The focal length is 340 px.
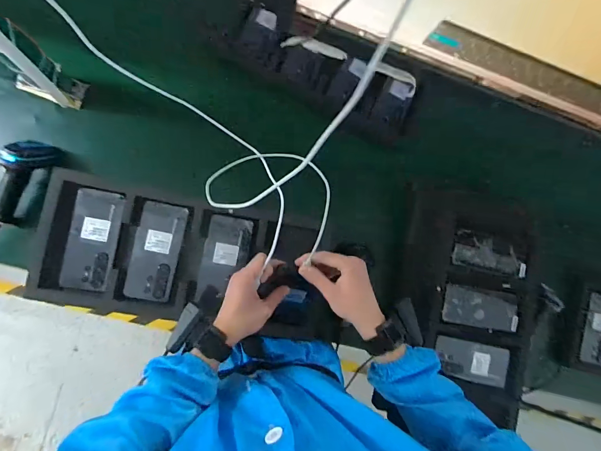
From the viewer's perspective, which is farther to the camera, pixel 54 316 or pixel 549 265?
pixel 54 316

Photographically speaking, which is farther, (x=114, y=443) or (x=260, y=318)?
(x=260, y=318)

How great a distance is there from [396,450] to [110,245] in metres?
0.520

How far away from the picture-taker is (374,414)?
0.388 metres

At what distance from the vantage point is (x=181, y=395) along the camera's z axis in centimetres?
40.1

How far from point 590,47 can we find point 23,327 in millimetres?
1754

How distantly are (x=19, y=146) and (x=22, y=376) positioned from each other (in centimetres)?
109.9

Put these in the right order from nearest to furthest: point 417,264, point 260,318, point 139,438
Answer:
point 139,438 → point 260,318 → point 417,264

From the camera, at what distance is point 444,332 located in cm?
64.4

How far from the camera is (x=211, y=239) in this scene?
60.5 cm

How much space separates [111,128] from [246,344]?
0.552 m

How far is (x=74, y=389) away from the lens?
128.0 cm

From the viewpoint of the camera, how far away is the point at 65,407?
1262 millimetres

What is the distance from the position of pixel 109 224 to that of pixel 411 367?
0.523m

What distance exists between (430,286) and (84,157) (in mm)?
767

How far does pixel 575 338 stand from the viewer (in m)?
0.755

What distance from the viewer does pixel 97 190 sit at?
57.4cm

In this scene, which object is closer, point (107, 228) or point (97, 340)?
point (107, 228)

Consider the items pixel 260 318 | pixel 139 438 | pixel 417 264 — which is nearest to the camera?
pixel 139 438

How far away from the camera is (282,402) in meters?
0.388

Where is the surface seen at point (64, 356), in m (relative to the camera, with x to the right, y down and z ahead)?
(-0.897, 0.499, 1.293)

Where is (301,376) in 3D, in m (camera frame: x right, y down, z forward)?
(0.002, 0.220, 0.496)

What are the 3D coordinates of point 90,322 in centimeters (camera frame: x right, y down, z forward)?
(-81.3, 37.7, 131.8)
